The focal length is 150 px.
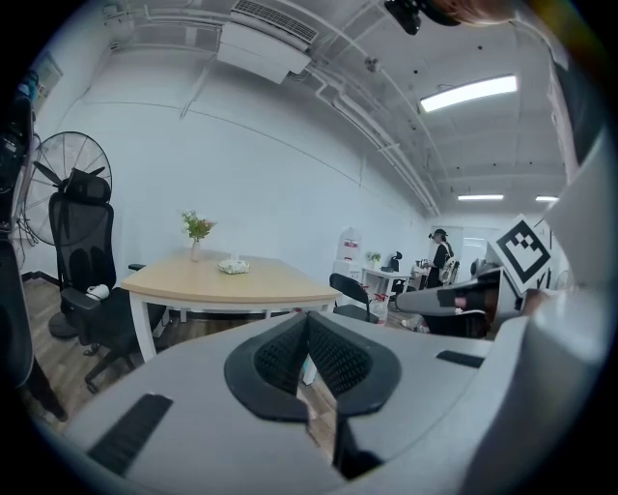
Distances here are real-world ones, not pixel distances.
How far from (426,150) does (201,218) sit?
4558 millimetres

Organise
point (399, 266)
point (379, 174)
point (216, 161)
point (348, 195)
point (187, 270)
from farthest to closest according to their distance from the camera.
point (399, 266)
point (379, 174)
point (348, 195)
point (216, 161)
point (187, 270)

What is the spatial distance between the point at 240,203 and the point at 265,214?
275mm

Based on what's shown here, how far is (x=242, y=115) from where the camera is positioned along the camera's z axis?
1244 millimetres

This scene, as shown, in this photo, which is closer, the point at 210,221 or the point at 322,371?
the point at 322,371

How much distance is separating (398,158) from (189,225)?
309.6cm

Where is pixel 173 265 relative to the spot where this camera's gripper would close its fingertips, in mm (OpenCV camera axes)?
(-716, 58, 492)

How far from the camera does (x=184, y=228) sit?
68.7 cm

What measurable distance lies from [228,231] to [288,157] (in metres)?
1.11

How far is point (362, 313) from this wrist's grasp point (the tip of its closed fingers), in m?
1.43

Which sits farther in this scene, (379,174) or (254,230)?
(379,174)

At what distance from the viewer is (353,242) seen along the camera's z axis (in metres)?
1.95

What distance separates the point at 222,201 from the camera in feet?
4.17

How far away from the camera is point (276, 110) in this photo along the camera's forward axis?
4.721ft

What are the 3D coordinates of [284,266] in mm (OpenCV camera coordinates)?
(-210, 198, 1280)

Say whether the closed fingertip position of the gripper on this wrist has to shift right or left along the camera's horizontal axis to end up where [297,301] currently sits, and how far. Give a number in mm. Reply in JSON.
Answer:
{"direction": "left", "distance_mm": 55}

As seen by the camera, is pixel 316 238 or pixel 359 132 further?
pixel 359 132

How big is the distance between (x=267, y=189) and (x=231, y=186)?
38.9 centimetres

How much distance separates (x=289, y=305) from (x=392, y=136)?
3.61m

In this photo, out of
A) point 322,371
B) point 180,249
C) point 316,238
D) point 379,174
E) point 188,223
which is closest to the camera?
point 322,371

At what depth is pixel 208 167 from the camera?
115.6cm

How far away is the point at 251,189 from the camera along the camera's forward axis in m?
1.42

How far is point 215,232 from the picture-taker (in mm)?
1263

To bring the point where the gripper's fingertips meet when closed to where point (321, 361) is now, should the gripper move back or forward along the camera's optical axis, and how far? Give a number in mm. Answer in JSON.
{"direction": "back", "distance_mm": 24}

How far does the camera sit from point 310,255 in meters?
1.88

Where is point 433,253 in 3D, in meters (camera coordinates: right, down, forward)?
(4.156, 0.319, 3.961)

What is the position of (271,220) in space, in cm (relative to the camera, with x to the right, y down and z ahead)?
(-39.7, -25.7, 156.3)
